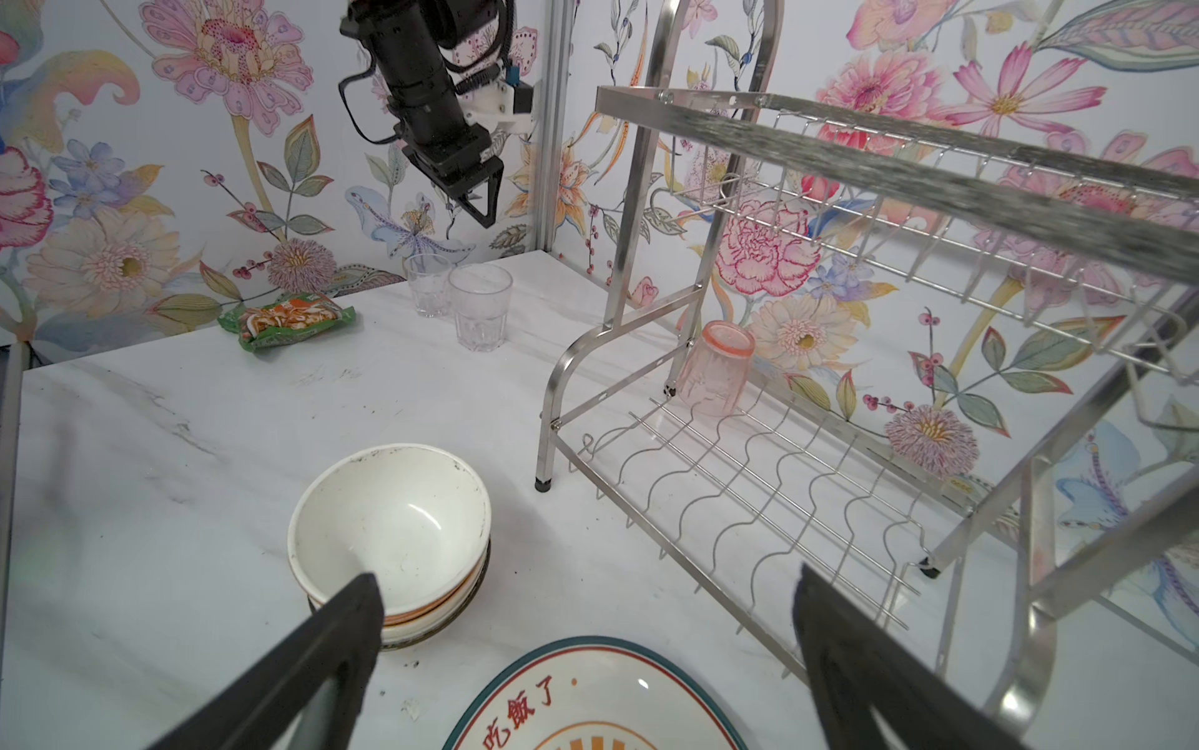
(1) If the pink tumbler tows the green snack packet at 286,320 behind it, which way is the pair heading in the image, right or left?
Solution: right
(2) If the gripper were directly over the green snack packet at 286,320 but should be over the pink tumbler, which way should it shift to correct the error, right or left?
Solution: right
